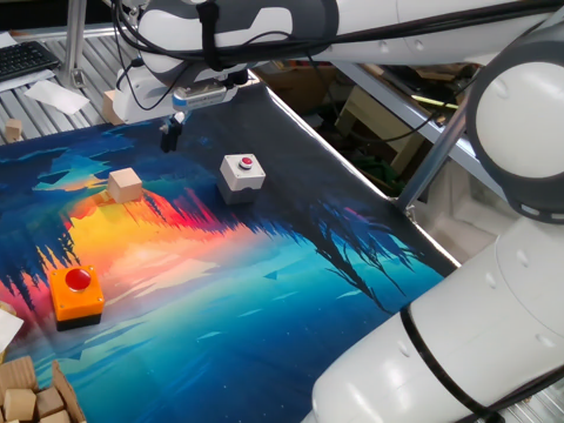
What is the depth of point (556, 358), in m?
0.399
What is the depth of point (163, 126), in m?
0.834
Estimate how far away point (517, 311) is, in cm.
39.5
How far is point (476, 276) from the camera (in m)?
0.432
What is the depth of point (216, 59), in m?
0.524
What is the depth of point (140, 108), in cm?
75.1
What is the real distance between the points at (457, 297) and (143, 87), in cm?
47.4
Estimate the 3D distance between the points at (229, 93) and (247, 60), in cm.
33.6
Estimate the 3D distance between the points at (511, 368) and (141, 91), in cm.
53.6
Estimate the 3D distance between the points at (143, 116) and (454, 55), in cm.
45.4
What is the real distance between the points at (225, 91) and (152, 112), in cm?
12.8
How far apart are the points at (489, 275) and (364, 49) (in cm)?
20.8
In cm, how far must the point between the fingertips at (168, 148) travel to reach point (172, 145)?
1.8
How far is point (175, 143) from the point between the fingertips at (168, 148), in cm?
1.9
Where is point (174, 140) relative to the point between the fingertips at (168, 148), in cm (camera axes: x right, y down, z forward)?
1.1, -1.1, -2.1
